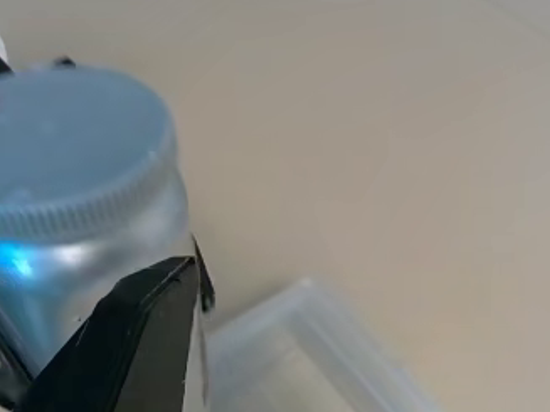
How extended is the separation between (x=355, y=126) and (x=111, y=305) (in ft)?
1.13

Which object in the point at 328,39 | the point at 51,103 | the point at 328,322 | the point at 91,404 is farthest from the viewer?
the point at 328,39

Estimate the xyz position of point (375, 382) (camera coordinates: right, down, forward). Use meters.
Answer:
(0.050, 0.088, 0.322)

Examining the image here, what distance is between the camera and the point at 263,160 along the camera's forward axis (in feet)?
1.35

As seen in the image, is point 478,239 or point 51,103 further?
point 478,239

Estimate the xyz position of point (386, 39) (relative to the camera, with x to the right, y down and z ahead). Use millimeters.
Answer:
(83, -125, 497)

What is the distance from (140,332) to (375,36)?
1.439ft

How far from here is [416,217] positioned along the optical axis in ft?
1.25

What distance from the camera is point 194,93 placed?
44.9 centimetres

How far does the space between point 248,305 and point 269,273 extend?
22 mm

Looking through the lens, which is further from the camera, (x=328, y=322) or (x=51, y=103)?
(x=328, y=322)

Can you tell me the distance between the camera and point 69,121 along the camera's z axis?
144 millimetres

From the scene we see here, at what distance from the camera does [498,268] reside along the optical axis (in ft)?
1.18

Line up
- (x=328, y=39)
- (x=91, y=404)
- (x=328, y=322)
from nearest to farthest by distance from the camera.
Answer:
(x=91, y=404) → (x=328, y=322) → (x=328, y=39)

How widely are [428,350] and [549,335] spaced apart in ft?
0.22

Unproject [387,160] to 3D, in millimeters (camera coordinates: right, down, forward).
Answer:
(70, -28, 411)

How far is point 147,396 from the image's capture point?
9.5 centimetres

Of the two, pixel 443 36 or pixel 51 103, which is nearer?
pixel 51 103

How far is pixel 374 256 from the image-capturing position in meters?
0.37

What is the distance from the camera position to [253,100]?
447 millimetres

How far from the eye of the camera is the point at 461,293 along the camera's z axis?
351 millimetres

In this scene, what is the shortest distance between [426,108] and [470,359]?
18.6 centimetres

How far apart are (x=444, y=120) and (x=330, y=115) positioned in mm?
77
